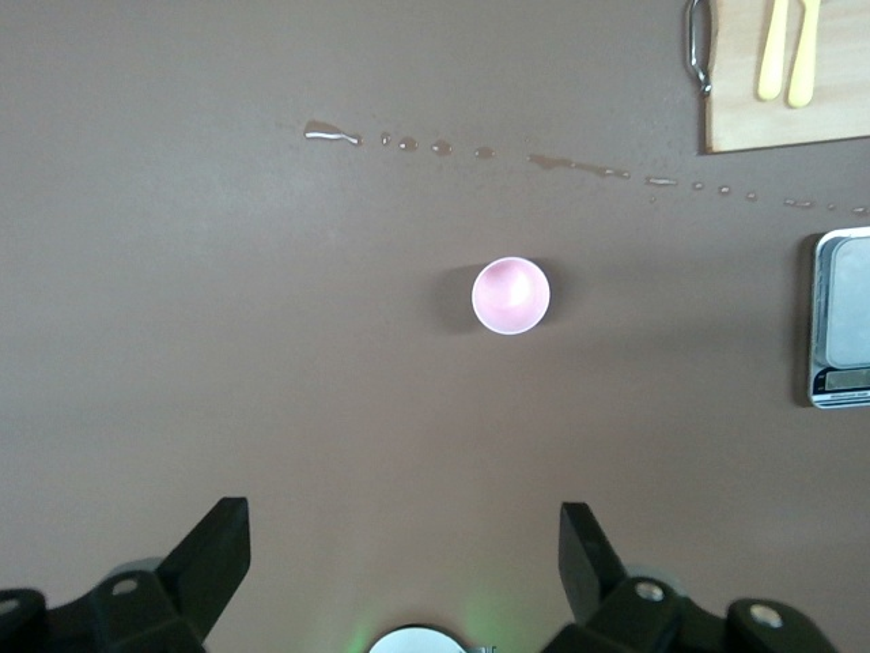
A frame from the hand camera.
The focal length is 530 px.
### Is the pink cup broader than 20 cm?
No.

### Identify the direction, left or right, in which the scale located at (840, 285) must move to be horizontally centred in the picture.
Left.

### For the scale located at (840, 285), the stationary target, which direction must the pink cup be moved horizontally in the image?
Right.

